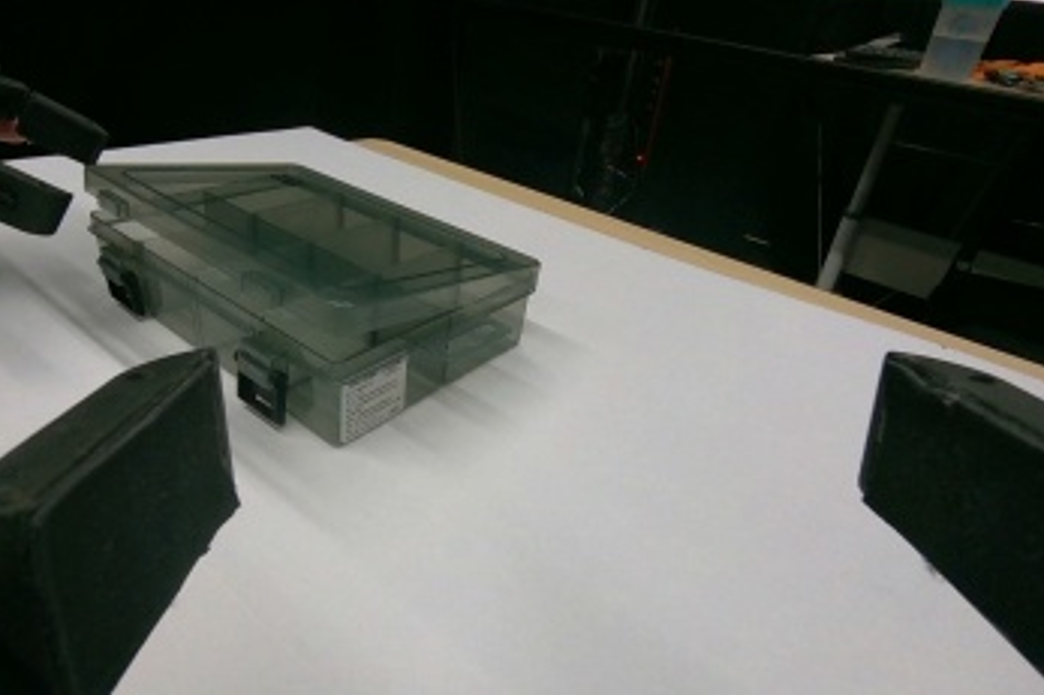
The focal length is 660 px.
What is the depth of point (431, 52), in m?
1.52
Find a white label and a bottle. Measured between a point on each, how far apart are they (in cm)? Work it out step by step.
White label: at (371, 395), depth ≈ 25.9 cm
Bottle: at (952, 64), depth ≈ 107.4 cm
Difference in the image plane ≈ 93.8 cm
Depth difference = 107.4 - 25.9 = 81.5 cm
Distance = √(difference in the image plane² + depth difference²) = √(93.8² + 81.5²) = 124.3 cm
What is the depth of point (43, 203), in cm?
33.7
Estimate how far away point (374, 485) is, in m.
0.24
